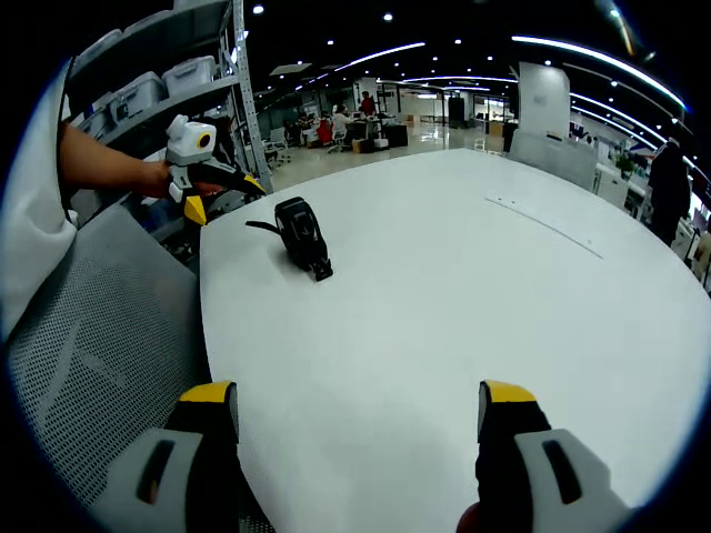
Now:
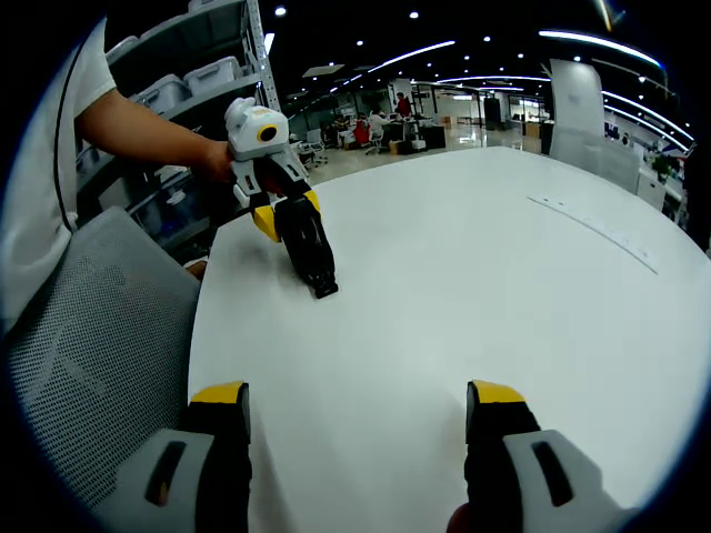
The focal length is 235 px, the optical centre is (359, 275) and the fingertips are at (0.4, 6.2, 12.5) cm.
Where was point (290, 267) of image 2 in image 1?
[287, 258]
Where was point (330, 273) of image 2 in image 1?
[326, 261]
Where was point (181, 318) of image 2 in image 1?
[188, 310]
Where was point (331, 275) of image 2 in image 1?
[327, 263]
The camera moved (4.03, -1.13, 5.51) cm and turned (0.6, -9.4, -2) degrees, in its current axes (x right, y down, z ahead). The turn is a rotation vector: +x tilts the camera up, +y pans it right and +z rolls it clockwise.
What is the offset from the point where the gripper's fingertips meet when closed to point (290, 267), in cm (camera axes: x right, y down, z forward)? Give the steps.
Match in image 1: (287, 258)
Lens distortion: small
Without the rotation = (287, 258) rotated by (-0.6, 9.4, 2) degrees = (328, 259)
Shift in x = 328 - 290 = 38 px
Pixels from centre = 328 - 359 = -31 px
Depth = (focal length · move right - pixels from centre · move ahead) / shift = (235 · 4.03 - (-31) · 5.51) / 38 = (947.05 - (-170.81)) / 38 = 1117.86 / 38 = 29.4 cm
Right of the camera ≈ -9.0 cm
Down from the camera ≈ -1.1 cm
Offset = (right, down, depth) - fingertips = (-9.0, -1.1, 29.4) - (0.4, 6.2, 12.5) = (-9.4, -7.3, 16.9) cm
Between the fingers? no
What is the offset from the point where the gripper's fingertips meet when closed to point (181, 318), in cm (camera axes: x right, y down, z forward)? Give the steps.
Match in image 1: (188, 310)
Lens distortion: too large to triangulate
Depth by eye ≈ 24.3 cm
Right of the camera ≈ -23.7 cm
Down from the camera ≈ 5.7 cm
Offset = (right, down, depth) - fingertips = (-23.7, 5.7, 24.3) - (0.4, 6.2, 12.5) = (-24.1, -0.5, 11.8) cm
Between the fingers? no
